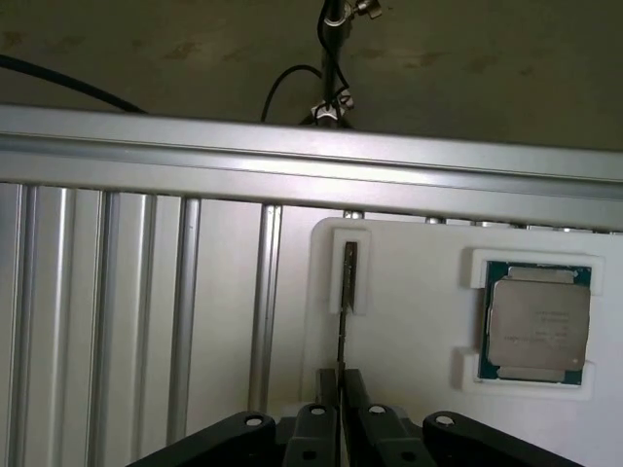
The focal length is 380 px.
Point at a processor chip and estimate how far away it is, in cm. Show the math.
Pixel: (537, 305)
Endpoints: (532, 379), (539, 265)
Size in pixels = sqrt((539 - 532)^2 + (379 - 265)^2) = 114 px
Actual size ≈ 5.1 cm
Depth = focal length * actual size / size in pixels = 380 * 5.1 / 114 = 17.0 cm
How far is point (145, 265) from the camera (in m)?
0.188
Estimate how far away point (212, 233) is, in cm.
18.7
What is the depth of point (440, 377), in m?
0.178
